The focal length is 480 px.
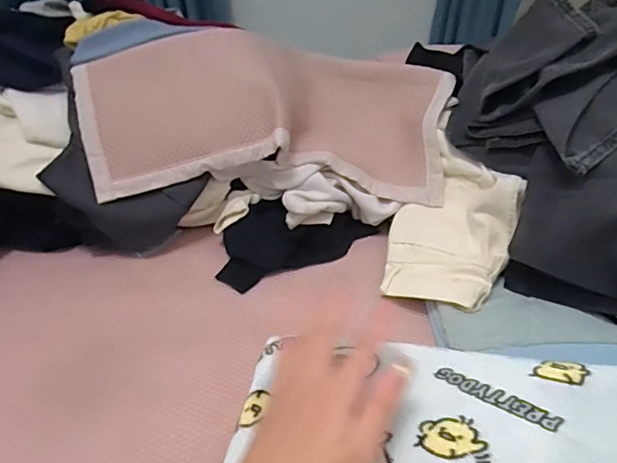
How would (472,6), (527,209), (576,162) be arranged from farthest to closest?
1. (472,6)
2. (527,209)
3. (576,162)

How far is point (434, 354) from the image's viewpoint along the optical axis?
1.199ft

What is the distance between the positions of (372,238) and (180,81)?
43.8cm

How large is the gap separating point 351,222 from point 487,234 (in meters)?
0.243

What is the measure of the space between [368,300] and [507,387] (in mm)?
420

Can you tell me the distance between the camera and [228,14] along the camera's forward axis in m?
2.104

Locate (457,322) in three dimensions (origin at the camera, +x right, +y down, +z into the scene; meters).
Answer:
(0.203, 0.124, 0.661)

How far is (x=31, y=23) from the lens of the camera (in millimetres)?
1004

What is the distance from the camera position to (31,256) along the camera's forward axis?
85.3cm

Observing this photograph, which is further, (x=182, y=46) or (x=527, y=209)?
(x=182, y=46)

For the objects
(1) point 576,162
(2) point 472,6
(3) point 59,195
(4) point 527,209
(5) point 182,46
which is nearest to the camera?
(1) point 576,162

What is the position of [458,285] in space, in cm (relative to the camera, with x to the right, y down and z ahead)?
(21.5, 7.7, 69.3)

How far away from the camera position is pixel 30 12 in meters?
1.041

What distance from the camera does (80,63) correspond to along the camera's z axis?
825 mm

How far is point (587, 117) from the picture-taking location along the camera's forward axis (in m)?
0.629

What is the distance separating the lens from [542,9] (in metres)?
0.719

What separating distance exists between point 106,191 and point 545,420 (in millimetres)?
700

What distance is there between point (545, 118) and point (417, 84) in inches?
12.08

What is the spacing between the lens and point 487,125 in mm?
734

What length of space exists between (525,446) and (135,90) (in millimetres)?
782

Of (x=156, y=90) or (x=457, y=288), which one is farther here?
(x=156, y=90)

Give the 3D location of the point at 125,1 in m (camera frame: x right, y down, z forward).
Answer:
(-0.335, -0.420, 0.885)

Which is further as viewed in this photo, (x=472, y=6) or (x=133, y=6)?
(x=472, y=6)
